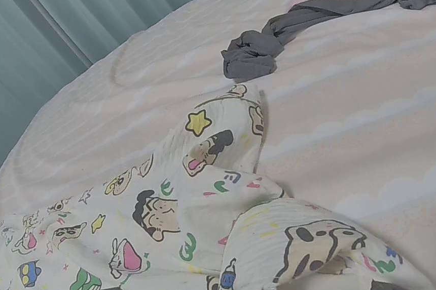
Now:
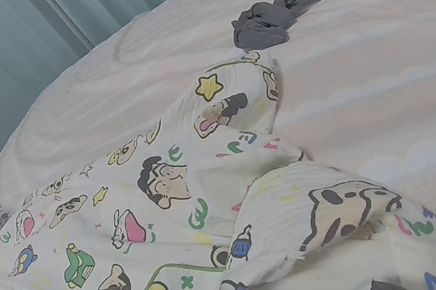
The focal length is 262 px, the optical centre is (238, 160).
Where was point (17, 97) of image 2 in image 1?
[16, 114]
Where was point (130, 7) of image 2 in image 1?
[127, 25]
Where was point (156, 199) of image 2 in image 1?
[150, 232]
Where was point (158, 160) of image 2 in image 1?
[151, 194]
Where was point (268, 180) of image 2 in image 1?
[251, 216]
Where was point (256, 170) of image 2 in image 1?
[241, 206]
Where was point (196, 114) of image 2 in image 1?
[186, 151]
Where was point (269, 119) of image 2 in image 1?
[254, 153]
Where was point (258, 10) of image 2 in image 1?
[247, 39]
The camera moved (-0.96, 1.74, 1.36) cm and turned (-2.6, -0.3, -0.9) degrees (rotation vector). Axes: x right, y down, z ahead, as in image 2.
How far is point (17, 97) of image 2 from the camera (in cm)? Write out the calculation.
Match in image 1: (16, 114)
Lens distortion: too large to triangulate
Depth by eye ≈ 147.8 cm
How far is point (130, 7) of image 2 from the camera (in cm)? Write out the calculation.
Match in image 1: (127, 25)
Lens distortion: too large to triangulate
Depth by eye ≈ 120.4 cm
